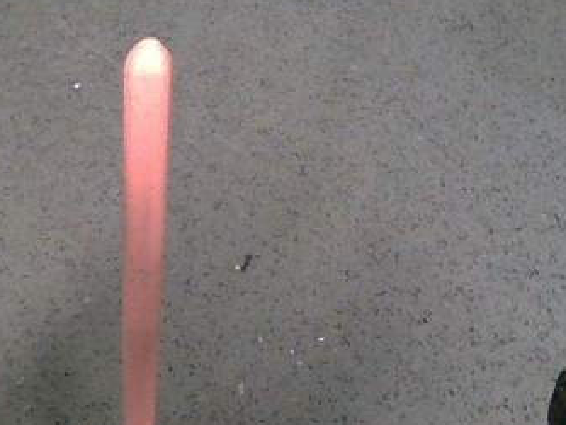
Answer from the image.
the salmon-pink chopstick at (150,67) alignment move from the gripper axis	left by 1.6 centimetres and up by 4.0 centimetres
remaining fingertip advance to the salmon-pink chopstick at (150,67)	2.7 centimetres
